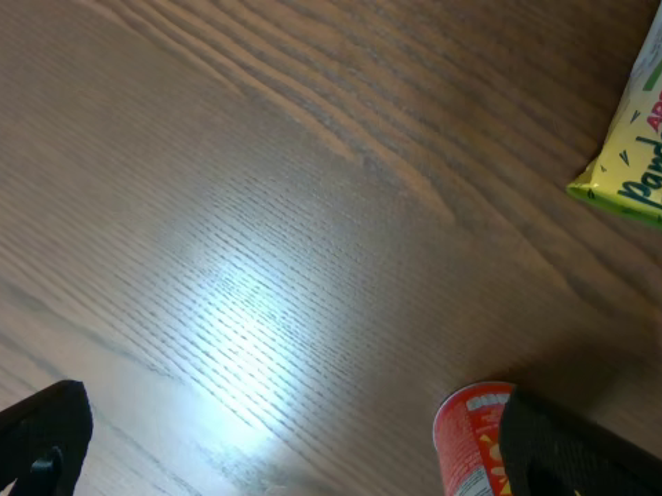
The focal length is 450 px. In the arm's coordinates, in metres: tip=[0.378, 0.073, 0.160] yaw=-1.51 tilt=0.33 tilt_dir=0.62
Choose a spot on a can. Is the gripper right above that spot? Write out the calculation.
Can: at (470, 411)
Spot straight below the gripper: (342, 255)
Offset right in the picture ≈ 0.073 m
Offset up in the picture ≈ -0.077 m
Picture right, in the arm's axes = (cos(yaw), sin(yaw)) = (cos(-1.51), sin(-1.51)) = (0.061, -0.998)
Picture up, in the arm's axes = (-sin(yaw), cos(yaw)) = (0.998, 0.061)
Move = offset right * picture right + offset up * picture up = 0.073 * (0.061, -0.998) + (-0.077) * (0.998, 0.061) = (-0.072, -0.078) m
Goal = tip + move = (0.378, 0.073) + (-0.072, -0.078) = (0.306, -0.005) m
Distance to move = sqrt((-0.072)^2 + (-0.078)^2) = 0.106 m
Lined up (within 0.02 m)? 0.106 >= 0.02, so no
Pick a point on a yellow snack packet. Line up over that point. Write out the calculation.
Yellow snack packet: at (642, 178)
Spot straight below the gripper: (342, 255)
Offset right in the picture ≈ 0.138 m
Offset up in the picture ≈ 0.048 m
Picture right, in the arm's axes = (cos(yaw), sin(yaw)) = (cos(-1.51), sin(-1.51)) = (0.061, -0.998)
Picture up, in the arm's axes = (-sin(yaw), cos(yaw)) = (0.998, 0.061)
Move = offset right * picture right + offset up * picture up = 0.138 * (0.061, -0.998) + 0.048 * (0.998, 0.061) = (0.056, -0.135) m
Goal = tip + move = (0.378, 0.073) + (0.056, -0.135) = (0.434, -0.062) m
Distance to move = sqrt(0.056^2 + (-0.135)^2) = 0.146 m
Lined up to begin with (within 0.02 m)? 0.146 >= 0.02, so no
